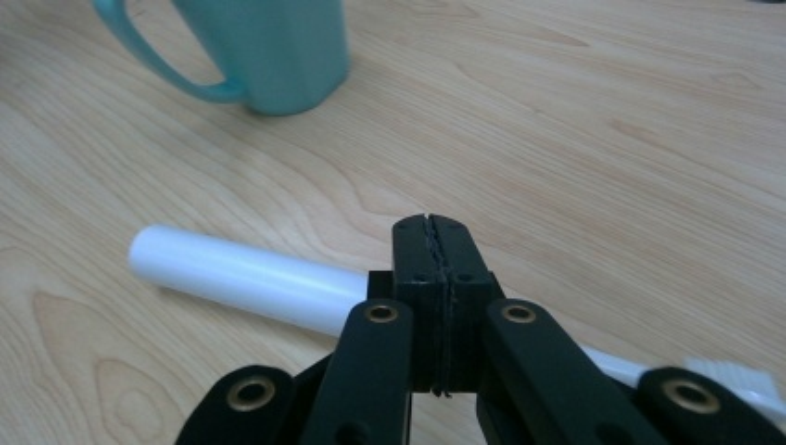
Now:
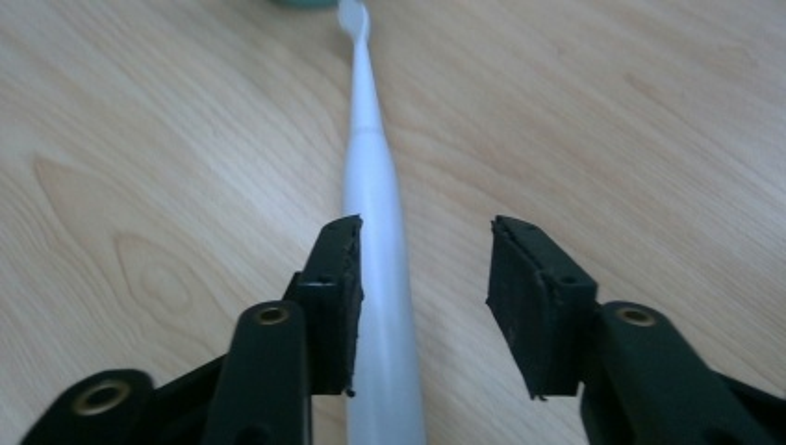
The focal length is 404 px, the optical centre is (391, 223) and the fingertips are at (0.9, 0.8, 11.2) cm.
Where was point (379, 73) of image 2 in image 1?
[353, 162]
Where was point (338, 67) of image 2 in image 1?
[313, 164]
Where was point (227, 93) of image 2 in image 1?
[209, 205]
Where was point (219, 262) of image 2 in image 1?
[193, 379]
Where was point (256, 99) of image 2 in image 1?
[236, 206]
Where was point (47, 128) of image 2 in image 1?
[49, 262]
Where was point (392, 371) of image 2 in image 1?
out of view
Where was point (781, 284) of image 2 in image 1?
out of view
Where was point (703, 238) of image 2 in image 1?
[740, 288]
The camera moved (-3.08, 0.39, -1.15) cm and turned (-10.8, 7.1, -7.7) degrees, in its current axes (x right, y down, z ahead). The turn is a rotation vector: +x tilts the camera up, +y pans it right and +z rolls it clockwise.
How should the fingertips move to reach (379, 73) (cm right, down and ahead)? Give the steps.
Match in image 1: (353, 162)
Lens distortion: small
With the camera's turn undone = (353, 162) rotated by (10.8, -7.1, 7.7) degrees = (313, 70)
Parallax in x = 313 - 379 = -66 px
Pixels from centre = 313 - 391 = -78 px
Depth = (focal length * move right - pixels from centre * move ahead) / parallax = (404 * (-3.08) - (-78) * (-1.15)) / (-66) = (-1244.32 - 89.7) / (-66) = -1334.02 / (-66) = 20.2 cm
Right of the camera = (x - centre x) * depth / focal length = (379 - 391) * 20.2 / 404 = -0.6 cm
Down from the camera = (y - centre y) * depth / focal length = (73 - 223) * 20.2 / 404 = -7.5 cm
From the fingertips = (right, down, depth) - fingertips = (-0.6, -7.5, 20.2) - (0.9, 0.8, 11.2) = (-1.5, -8.3, 9.0) cm
Between the fingers? no
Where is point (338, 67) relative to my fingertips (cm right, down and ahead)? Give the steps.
Match in image 1: (313, 164)
Lens distortion: small
With the camera's turn undone = (313, 164) rotated by (10.8, -7.1, 7.7) degrees = (269, 65)
Parallax in x = 269 - 338 = -69 px
Pixels from centre = 269 - 391 = -122 px
Depth = (focal length * move right - pixels from centre * move ahead) / parallax = (404 * (-3.08) - (-122) * (-1.15)) / (-69) = (-1244.32 - 140.3) / (-69) = -1384.62 / (-69) = 20.1 cm
Right of the camera = (x - centre x) * depth / focal length = (338 - 391) * 20.1 / 404 = -2.6 cm
Down from the camera = (y - centre y) * depth / focal length = (67 - 223) * 20.1 / 404 = -7.8 cm
From the fingertips = (right, down, depth) - fingertips = (-2.6, -7.8, 20.1) - (0.9, 0.8, 11.2) = (-3.5, -8.6, 8.9) cm
Between the fingers? no
